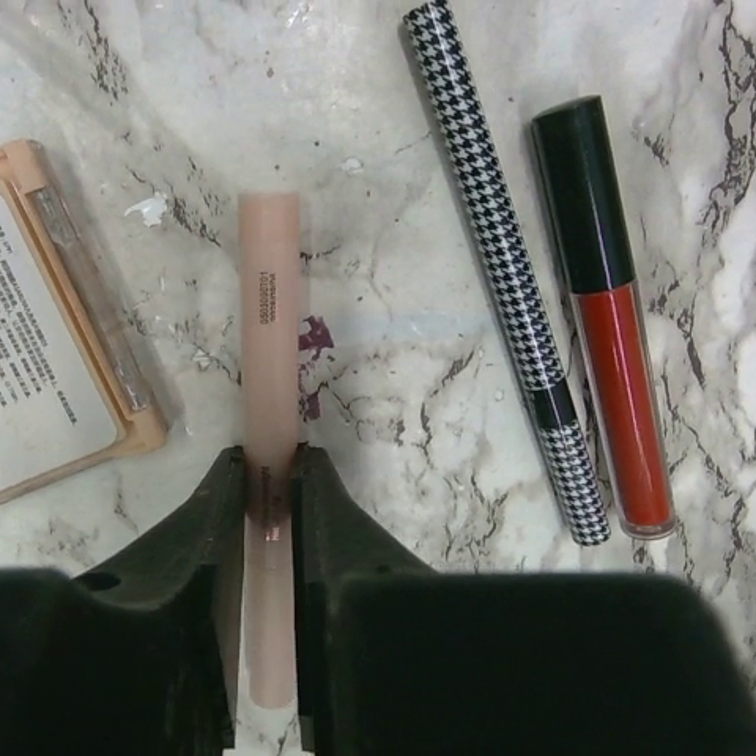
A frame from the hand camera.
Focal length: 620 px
To blur out the red gloss tube seen at (572, 133) for privacy, which half of the image should I blur, left or right?
[1] right
[2] left
[1] right
If we keep only the pixel columns to the right of the red gloss tube seen at (572, 133)'s center, is the slim pale pink tube seen at (266, 216)'s center kept?
[1] yes
[2] no
[2] no
